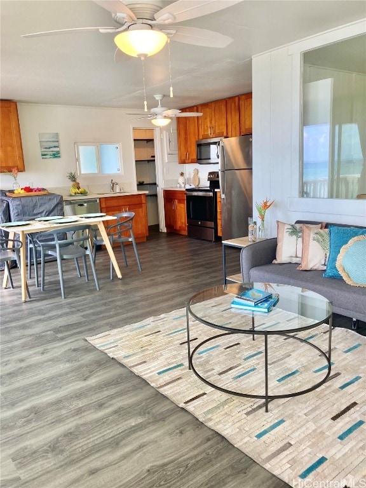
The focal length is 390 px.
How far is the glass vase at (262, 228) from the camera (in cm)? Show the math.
Edge pixels: (260, 220), (260, 239)
Real size ≈ 20.0 cm
Size in the image = 239 − 220 = 19 px
Depth = focal length × real size / size in the image = 390 × 20.0 / 19 = 410.5 cm
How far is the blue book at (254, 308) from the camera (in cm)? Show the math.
Edge pixels: (231, 307), (278, 301)
Real size ≈ 28.8 cm
Size in the image = √((278 − 231)² + (307 − 301)²) = 47 px
Depth = focal length × real size / size in the image = 390 × 28.8 / 47 = 239.0 cm
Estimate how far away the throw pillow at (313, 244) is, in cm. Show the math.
Edge pixels: (316, 225), (312, 270)
Real size ≈ 38.0 cm
Size in the image = √((316 − 312)² + (270 − 225)²) = 45 px
Depth = focal length × real size / size in the image = 390 × 38.0 / 45 = 329.3 cm
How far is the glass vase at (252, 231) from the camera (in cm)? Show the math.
Edge pixels: (252, 217), (252, 242)
Real size ≈ 25.2 cm
Size in the image = 242 − 217 = 25 px
Depth = focal length × real size / size in the image = 390 × 25.2 / 25 = 393.1 cm
